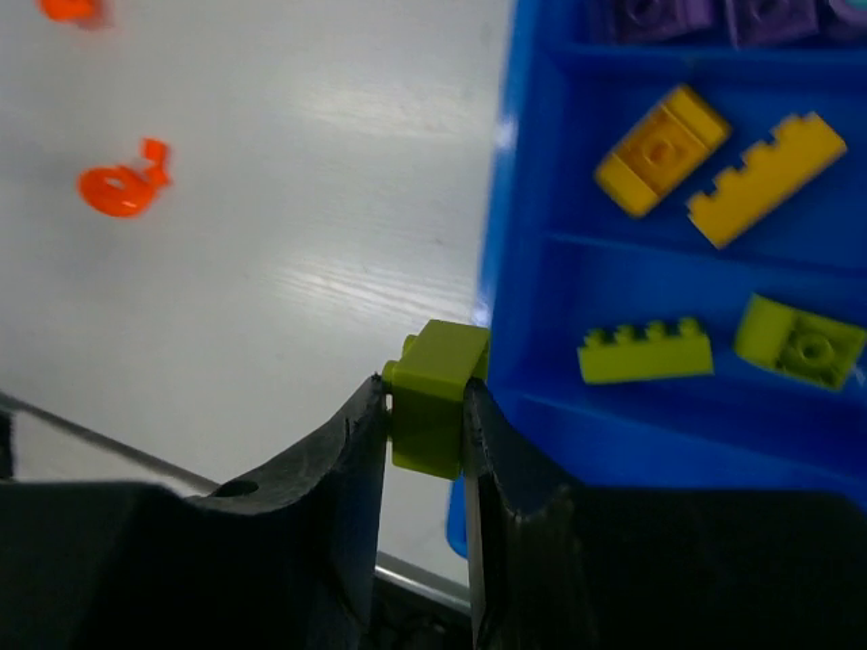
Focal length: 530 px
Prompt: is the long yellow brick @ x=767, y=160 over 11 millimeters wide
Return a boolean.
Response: true

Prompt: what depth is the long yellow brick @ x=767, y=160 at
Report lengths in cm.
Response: about 23.3 centimeters

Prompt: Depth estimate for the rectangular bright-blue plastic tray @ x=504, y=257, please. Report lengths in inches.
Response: about 9.5 inches

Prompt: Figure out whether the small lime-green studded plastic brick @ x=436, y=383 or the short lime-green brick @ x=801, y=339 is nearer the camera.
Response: the small lime-green studded plastic brick

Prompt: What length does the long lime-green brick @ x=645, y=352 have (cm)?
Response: about 6.5 centimeters

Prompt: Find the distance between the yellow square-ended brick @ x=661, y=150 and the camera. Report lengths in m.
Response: about 0.259 meters

